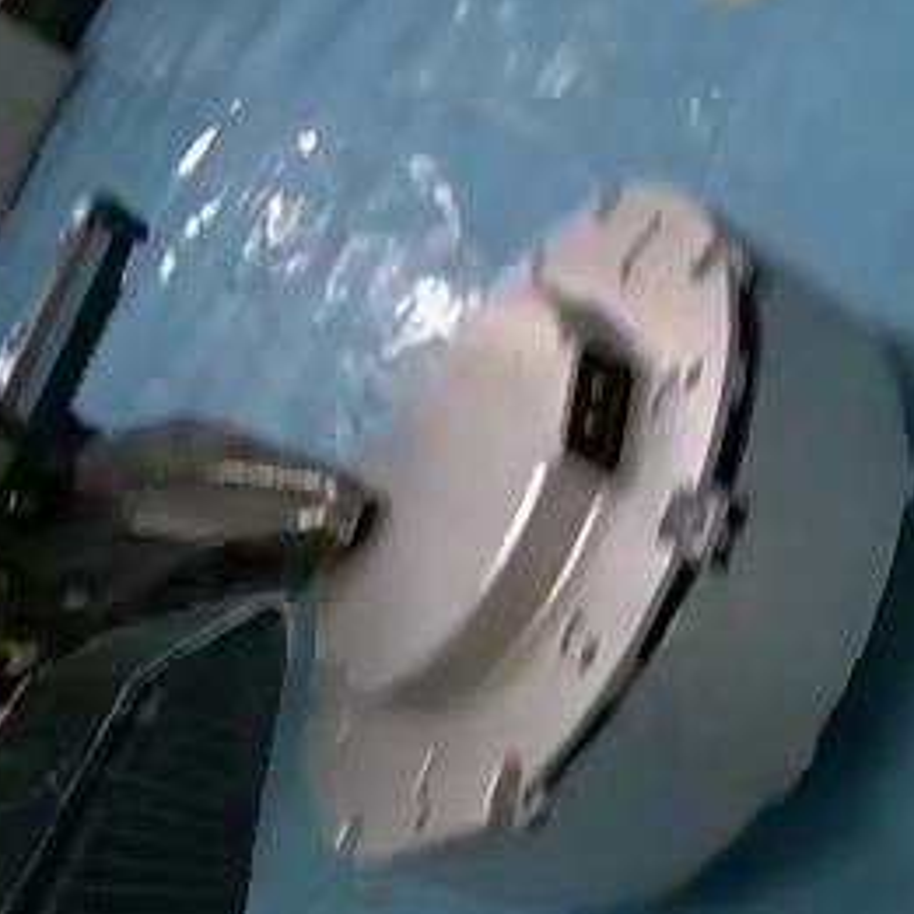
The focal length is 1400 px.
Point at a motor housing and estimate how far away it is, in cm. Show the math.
Position in the image: (772, 572)
Opposite edges: (463, 891), (754, 250)
Apparent size = sqrt((754 - 463)^2 + (891 - 250)^2) = 704 px
Actual size ≈ 8.3 cm
Distance from the camera = focal length * actual size / apparent size = 1400 * 8.3 / 704 = 16.5 cm
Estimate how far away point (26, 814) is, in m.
0.070
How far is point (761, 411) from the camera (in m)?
0.152
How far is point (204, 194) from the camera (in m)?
0.501
